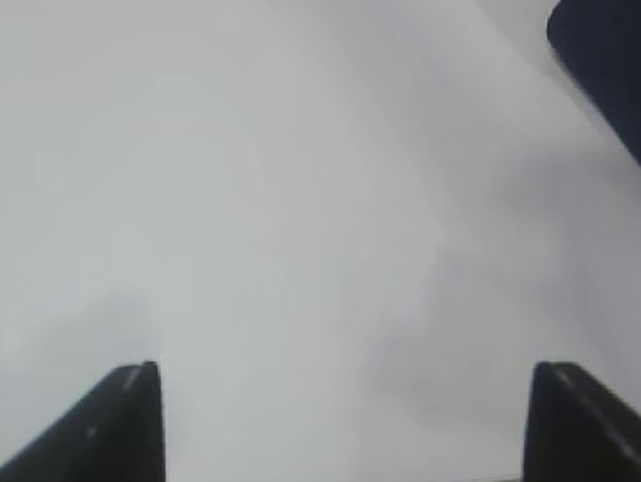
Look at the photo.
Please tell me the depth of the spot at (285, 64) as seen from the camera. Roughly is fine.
46 centimetres
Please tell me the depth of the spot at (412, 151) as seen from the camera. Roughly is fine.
43 centimetres
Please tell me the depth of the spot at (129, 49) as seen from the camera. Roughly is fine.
47 centimetres
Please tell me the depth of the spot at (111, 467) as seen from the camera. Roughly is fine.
11 centimetres
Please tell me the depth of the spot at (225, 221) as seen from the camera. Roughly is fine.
40 centimetres
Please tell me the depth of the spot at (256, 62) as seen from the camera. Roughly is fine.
46 centimetres
